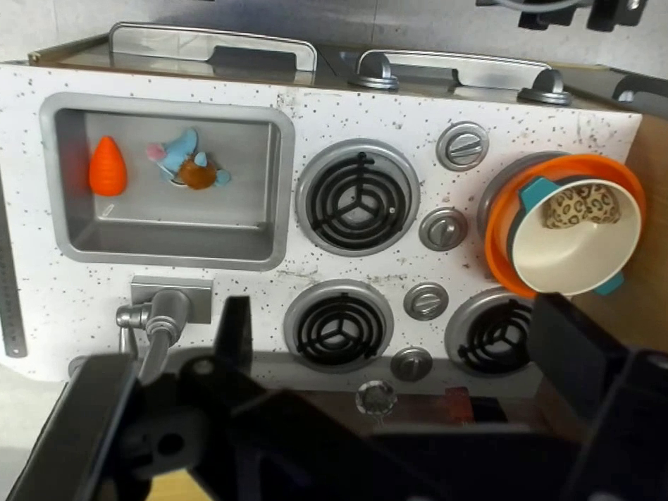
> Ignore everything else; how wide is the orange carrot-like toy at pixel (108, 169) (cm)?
4.3 centimeters.
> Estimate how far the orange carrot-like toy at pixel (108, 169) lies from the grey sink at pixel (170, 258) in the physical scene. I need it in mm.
134 millimeters.
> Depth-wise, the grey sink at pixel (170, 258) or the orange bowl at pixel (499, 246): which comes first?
The orange bowl.
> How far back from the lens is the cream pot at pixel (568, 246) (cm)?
55.7 centimeters.
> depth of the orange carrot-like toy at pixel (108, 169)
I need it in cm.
62.6 centimeters.
